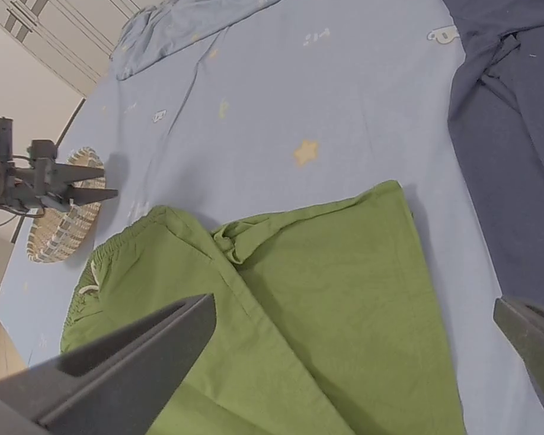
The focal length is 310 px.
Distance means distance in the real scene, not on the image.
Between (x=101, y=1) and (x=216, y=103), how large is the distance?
4.703 ft

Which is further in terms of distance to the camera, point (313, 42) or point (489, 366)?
point (313, 42)

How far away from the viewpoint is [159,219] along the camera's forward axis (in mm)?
442

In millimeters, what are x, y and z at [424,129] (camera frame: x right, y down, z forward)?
(154, -87, 276)

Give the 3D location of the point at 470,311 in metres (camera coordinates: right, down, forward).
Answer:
(0.145, 0.078, 0.201)

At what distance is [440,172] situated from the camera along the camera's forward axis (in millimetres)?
253

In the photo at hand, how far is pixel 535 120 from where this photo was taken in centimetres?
19.6

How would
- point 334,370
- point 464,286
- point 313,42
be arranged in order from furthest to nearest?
1. point 313,42
2. point 334,370
3. point 464,286

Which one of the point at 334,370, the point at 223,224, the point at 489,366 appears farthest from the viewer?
the point at 223,224

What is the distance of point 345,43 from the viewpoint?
15.87 inches

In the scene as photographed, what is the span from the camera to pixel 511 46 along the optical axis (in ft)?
0.73

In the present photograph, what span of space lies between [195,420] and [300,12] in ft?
2.15

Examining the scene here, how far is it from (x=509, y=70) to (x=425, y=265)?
220 millimetres

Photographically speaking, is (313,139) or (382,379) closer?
(382,379)

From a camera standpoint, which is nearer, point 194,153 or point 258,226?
point 258,226

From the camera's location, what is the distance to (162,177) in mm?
539

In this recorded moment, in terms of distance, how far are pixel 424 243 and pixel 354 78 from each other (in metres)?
0.24

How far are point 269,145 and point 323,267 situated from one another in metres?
0.19

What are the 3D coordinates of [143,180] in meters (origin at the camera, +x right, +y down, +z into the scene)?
(-0.246, -0.063, 0.580)

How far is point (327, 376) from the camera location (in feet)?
0.81

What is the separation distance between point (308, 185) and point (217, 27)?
62.1cm

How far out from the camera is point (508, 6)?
23.0 cm

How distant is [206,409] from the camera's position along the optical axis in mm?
290
